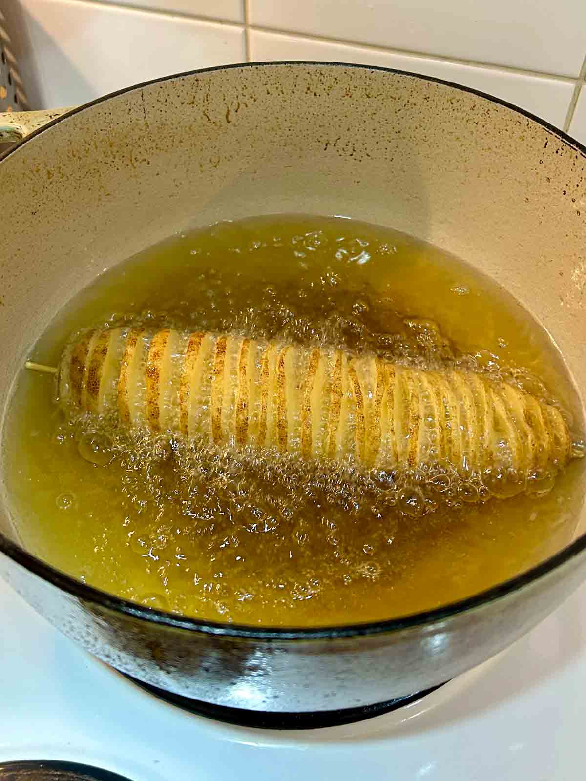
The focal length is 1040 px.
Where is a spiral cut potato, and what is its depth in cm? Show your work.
Location: (312, 401)
Opposite edges: (62, 366), (570, 441)
Apparent size = sqrt((570 - 62)^2 + (441 - 366)^2) = 514 px
True size: about 21.2 cm
Depth = focal length * true size / apparent size = 1040 * 21.2 / 514 = 42.9 cm
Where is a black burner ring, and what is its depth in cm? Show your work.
Location: (275, 715)
Opposite edges: (123, 673), (439, 687)
Apparent size = sqrt((439 - 123)^2 + (687 - 673)^2) = 316 px
True size: about 11.0 cm
Depth = focal length * true size / apparent size = 1040 * 11.0 / 316 = 36.2 cm
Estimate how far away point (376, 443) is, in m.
0.42
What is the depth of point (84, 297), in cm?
48.1
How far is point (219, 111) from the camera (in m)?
0.47
